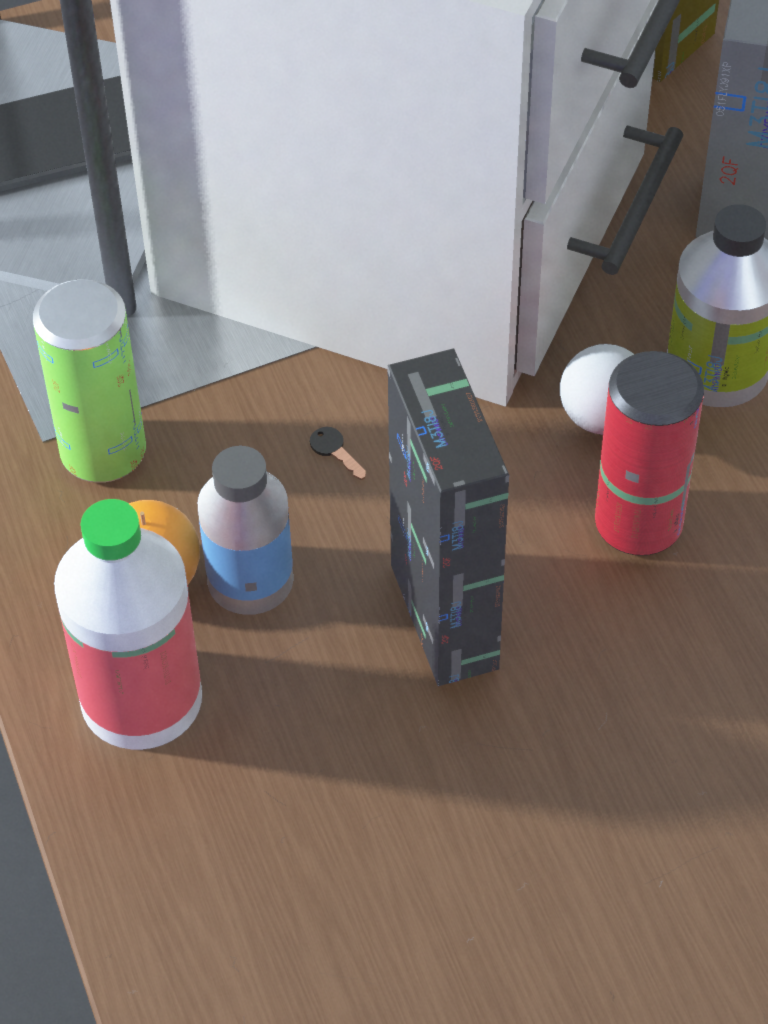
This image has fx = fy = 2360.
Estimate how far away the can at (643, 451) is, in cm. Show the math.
Actual span ≈ 5.2 cm
Endpoints: (602, 446), (693, 459)
Apparent span = √((693 - 602)² + (459 - 446)²) = 92 px
Distance = focal length · actual span / apparent span = 2360 · 5.2 / 92 = 133.4 cm
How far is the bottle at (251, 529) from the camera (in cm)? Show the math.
Actual span ≈ 5.0 cm
Endpoints: (201, 534), (289, 526)
Apparent span = √((289 - 201)² + (534 - 526)²) = 88 px
Distance = focal length · actual span / apparent span = 2360 · 5.0 / 88 = 134.1 cm
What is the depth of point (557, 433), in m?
1.461
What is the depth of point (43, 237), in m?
1.547
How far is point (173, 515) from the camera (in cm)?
136.5
